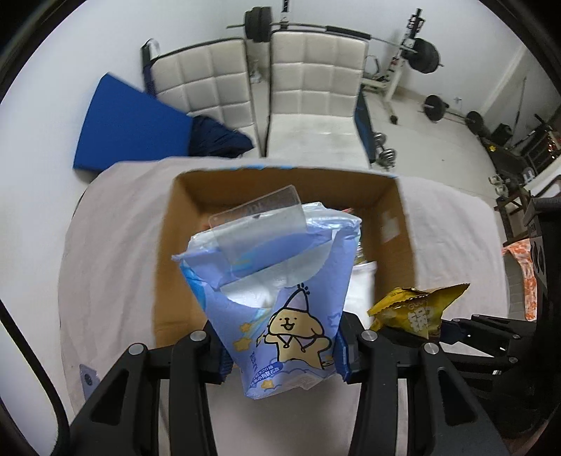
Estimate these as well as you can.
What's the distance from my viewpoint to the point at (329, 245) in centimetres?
About 7.0 cm from the camera.
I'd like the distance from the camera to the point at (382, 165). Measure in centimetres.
Looks like 126.0 cm.
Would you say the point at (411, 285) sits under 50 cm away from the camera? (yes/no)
yes
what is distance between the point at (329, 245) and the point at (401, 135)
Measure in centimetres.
My estimate is 182.4 cm.
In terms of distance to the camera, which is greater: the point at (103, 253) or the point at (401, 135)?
That would be the point at (401, 135).
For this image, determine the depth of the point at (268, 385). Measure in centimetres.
7.6 cm or so.
